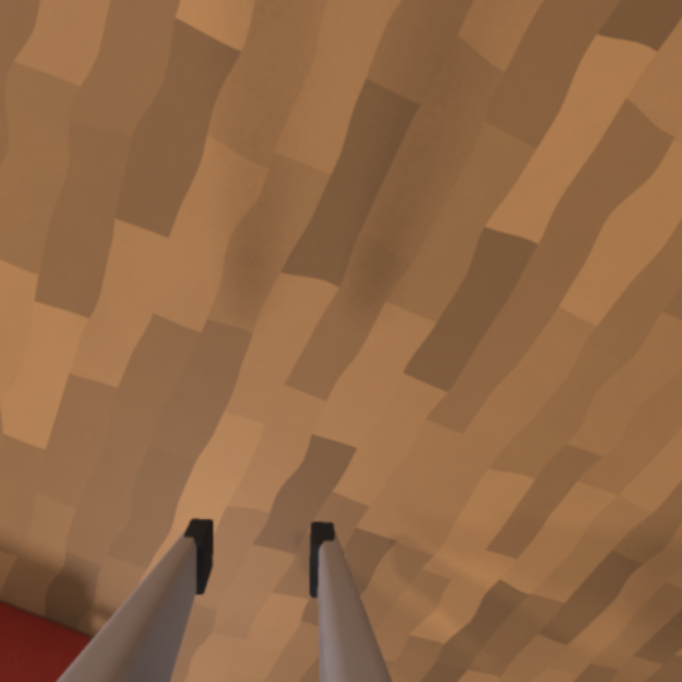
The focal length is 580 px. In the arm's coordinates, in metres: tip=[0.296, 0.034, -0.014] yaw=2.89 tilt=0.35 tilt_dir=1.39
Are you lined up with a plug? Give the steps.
Plug: at (6, 647)
Spot straight below the gripper: (268, 445)
Offset right in the picture ≈ -0.097 m
Offset up in the picture ≈ -0.080 m
Picture right, in the arm's axes = (cos(yaw), sin(yaw)) = (cos(2.89), sin(2.89)) = (-0.969, 0.249)
Picture up, in the arm's axes = (-sin(yaw), cos(yaw)) = (-0.249, -0.969)
Move = offset right · picture right + offset up · picture up = -0.097 · (-0.969, 0.249) + (-0.080) · (-0.249, -0.969) = (0.114, 0.053) m
Target = tip + move = (0.296, 0.034) + (0.114, 0.053) = (0.410, 0.087) m
Distance to move = √(0.114² + 0.053²) = 0.126 m
Lined up (within 0.02 m)? 0.126 ≥ 0.02, so no
